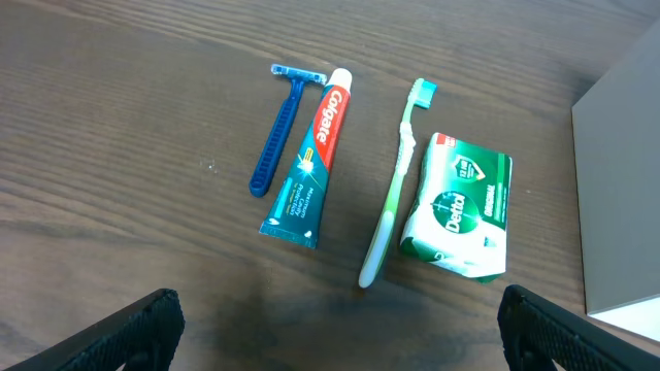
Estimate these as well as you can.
Prompt: what depth is the point at [440, 212] at
[centimetres] Tell me briefly.
Response: About 19.2 centimeters.

Prompt: what depth is the point at [102, 238] at
[centimetres] Tell me briefly.
Response: About 19.5 centimeters.

Prompt: what depth is the point at [48, 249] at
[centimetres] Tell me briefly.
Response: About 18.8 centimeters.

Prompt: what depth is the point at [169, 254] at
[centimetres] Tell me briefly.
Response: About 19.4 centimeters.

Prompt: what depth is the point at [523, 193] at
[centimetres] Tell me briefly.
Response: About 24.1 centimeters.

Prompt: what depth is the point at [166, 131] at
[centimetres] Tell me briefly.
Response: About 23.9 centimeters.

Prompt: Does the point at [288, 231] fall at a range of less than 13 centimeters from the camera?
Response: No

